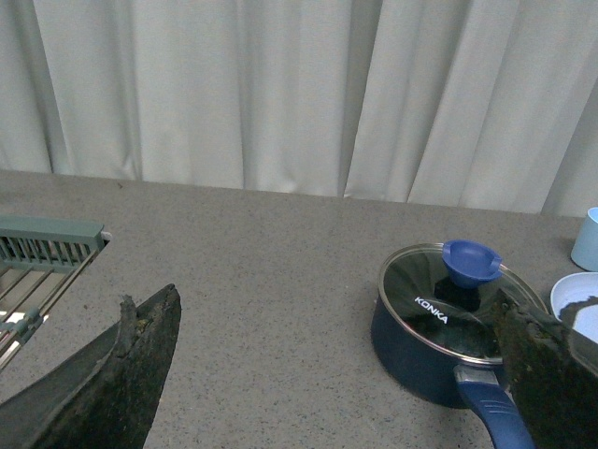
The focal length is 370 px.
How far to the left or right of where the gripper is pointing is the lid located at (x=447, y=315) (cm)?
right: 13.3 centimeters
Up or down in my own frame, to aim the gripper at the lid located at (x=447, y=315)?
down
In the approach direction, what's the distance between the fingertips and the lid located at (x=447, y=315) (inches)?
7.4 inches
